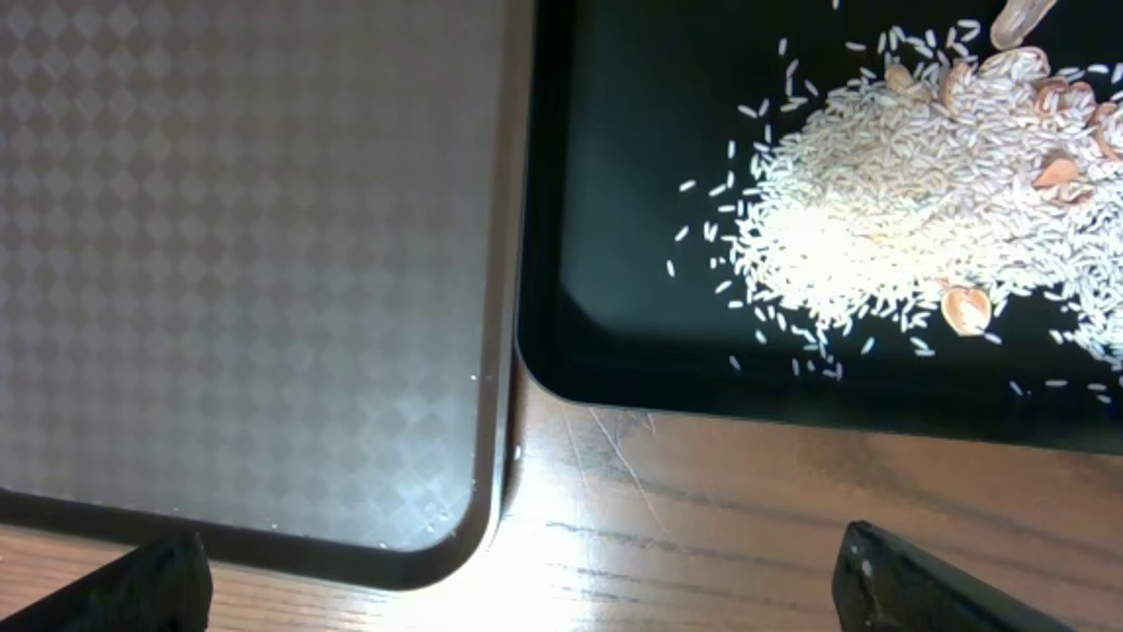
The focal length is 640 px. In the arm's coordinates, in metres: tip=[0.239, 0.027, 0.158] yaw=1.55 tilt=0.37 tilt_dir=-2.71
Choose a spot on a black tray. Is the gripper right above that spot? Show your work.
Black tray: pixel (652, 67)
Spot straight below the gripper: (572, 414)
Gap right in the picture ≈ 0.025 m
Gap up in the picture ≈ 0.128 m
Picture right, in the arm's axes = (cos(yaw), sin(yaw)) = (cos(1.55), sin(1.55)) = (0.021, 1.000)
Picture up, in the arm's axes = (-sin(yaw), cos(yaw)) = (-1.000, 0.021)
Move = gap right * picture right + gap up * picture up = 0.025 * (0.021, 1.000) + 0.128 * (-1.000, 0.021) = (-0.127, 0.028) m
Goal = tip + move = (0.239, 0.027) + (-0.127, 0.028) = (0.112, 0.055) m
Distance to move = sqrt((-0.127)^2 + 0.028^2) = 0.130 m
Lined up (within 0.02 m)? 0.130 >= 0.02, so no
